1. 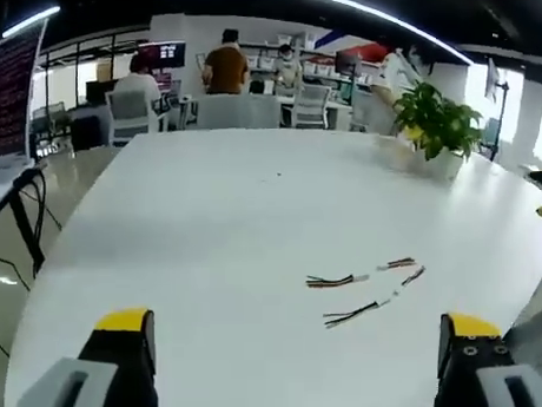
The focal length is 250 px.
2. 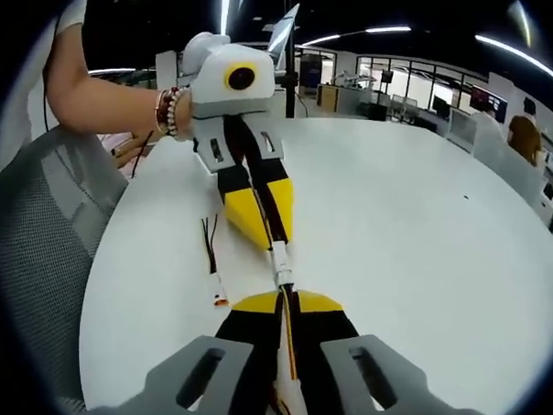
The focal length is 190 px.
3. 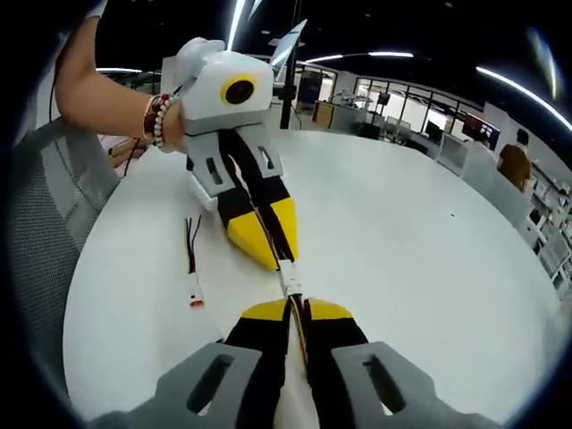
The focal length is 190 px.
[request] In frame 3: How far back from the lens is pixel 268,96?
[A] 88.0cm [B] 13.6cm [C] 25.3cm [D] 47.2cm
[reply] B
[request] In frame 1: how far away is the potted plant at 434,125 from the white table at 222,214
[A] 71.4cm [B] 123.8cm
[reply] A
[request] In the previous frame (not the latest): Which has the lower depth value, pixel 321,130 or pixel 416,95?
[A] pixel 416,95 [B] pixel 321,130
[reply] B
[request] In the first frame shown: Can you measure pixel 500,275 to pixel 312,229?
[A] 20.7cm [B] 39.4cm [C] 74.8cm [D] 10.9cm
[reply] B
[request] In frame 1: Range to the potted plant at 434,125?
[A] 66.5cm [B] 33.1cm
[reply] A
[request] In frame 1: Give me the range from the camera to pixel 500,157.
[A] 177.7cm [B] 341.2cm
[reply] B
